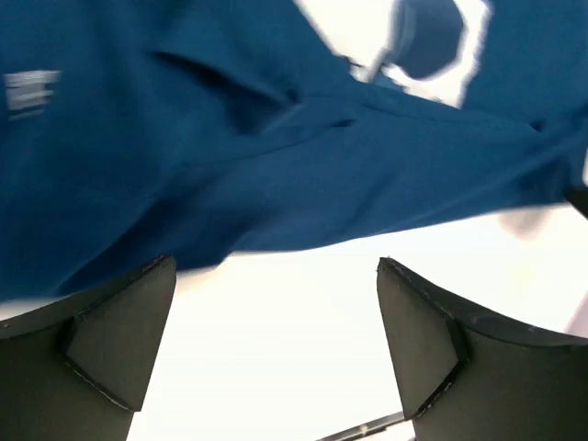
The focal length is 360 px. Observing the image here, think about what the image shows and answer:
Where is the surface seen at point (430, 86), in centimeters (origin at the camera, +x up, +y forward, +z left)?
(10.6, 27.7, -11.1)

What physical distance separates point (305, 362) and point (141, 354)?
0.250m

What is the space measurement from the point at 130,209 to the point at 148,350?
3.68 inches

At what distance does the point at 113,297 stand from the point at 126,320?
0.036 ft

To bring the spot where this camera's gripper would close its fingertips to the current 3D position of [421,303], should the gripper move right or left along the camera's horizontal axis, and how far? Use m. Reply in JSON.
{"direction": "right", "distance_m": 0.042}

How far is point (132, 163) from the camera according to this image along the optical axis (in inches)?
7.32

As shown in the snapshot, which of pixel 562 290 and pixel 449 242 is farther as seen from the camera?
pixel 562 290

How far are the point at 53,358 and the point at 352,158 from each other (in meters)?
0.226

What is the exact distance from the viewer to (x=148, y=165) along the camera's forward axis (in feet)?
0.616

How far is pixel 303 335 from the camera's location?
1.064ft

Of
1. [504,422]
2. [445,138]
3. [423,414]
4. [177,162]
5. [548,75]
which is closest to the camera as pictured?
[504,422]

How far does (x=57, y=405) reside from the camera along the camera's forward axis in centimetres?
7.6

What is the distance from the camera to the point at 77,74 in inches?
6.49

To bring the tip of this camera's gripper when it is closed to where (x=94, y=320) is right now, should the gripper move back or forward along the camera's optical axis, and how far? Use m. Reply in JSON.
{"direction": "back", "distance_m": 0.060}

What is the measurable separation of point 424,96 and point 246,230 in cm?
17.2

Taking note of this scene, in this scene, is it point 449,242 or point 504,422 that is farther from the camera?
point 449,242

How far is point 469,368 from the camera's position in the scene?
0.072 m

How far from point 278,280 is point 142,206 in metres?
0.125

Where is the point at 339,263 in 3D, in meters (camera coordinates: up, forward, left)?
(-0.033, 0.308, -0.045)

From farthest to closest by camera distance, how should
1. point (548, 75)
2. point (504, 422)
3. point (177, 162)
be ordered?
point (548, 75)
point (177, 162)
point (504, 422)

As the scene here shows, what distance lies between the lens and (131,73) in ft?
0.565

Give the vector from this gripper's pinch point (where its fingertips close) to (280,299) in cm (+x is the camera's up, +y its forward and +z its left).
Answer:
(-4.5, 14.2, 0.0)

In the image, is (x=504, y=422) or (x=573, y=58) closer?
(x=504, y=422)

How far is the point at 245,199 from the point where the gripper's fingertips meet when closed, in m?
0.088

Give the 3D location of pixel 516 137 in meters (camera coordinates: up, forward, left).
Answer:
(0.084, 0.345, -0.222)

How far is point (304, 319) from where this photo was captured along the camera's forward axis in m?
0.315

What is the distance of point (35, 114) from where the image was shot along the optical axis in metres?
0.163
